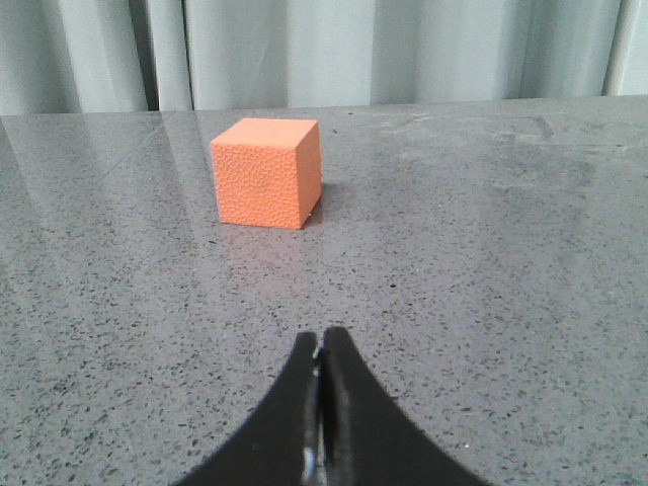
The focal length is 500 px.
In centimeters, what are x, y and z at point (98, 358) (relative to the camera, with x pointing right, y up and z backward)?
(-10.3, -5.9, -23.4)

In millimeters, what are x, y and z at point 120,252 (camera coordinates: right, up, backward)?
(-129, -14, -322)

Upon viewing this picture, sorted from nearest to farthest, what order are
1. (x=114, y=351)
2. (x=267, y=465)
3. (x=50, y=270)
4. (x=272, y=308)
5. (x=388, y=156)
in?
(x=267, y=465)
(x=114, y=351)
(x=272, y=308)
(x=50, y=270)
(x=388, y=156)

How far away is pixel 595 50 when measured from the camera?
617 mm

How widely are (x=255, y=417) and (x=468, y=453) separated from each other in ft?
0.44

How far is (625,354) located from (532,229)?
0.12 meters

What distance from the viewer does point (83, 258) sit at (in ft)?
1.04

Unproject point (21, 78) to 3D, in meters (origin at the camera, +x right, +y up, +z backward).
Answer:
(-0.385, 0.197, -0.647)

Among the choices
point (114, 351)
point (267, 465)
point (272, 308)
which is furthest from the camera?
point (272, 308)

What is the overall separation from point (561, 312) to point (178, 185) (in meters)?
0.30

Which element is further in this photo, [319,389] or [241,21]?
[241,21]

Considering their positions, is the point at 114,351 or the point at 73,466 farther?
the point at 114,351

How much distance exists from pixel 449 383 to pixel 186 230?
8.25 inches

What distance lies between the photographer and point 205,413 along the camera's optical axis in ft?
0.67

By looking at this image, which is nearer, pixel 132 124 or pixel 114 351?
pixel 114 351

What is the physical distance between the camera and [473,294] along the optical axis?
10.60 inches

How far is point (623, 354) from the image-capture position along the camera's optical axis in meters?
0.23

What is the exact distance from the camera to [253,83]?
65.8 cm

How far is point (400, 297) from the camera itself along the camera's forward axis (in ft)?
0.89

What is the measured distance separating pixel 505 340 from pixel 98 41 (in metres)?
0.59

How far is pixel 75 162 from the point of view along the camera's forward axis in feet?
1.58

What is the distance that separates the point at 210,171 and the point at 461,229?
0.757 ft

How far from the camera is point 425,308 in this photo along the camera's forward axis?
0.853 ft
